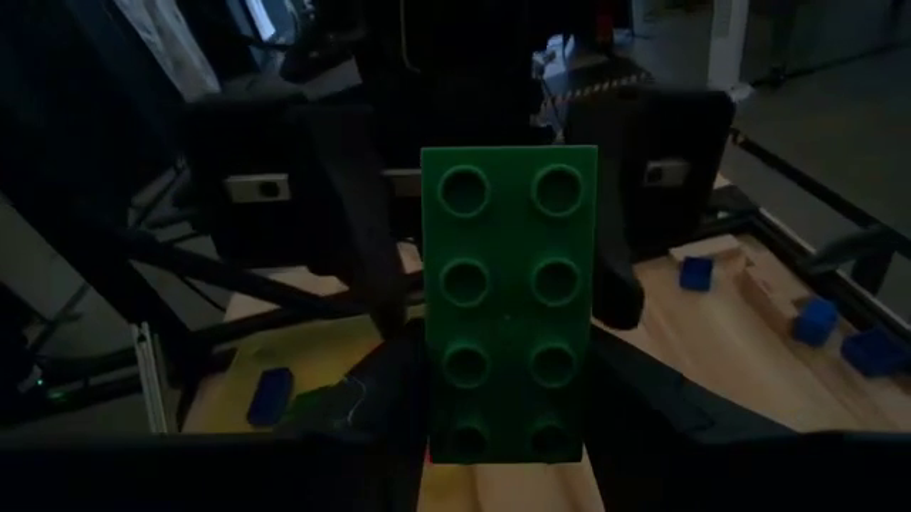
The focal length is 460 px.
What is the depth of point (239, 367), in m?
0.538
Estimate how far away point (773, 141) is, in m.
2.177
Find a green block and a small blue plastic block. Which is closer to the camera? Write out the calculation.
Green block: at (507, 196), depth ≈ 8.7 cm
Small blue plastic block: at (814, 324), depth ≈ 42.2 cm
Compare the depths: 8.7 < 42.2
Closer: green block
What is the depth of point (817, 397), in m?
0.400
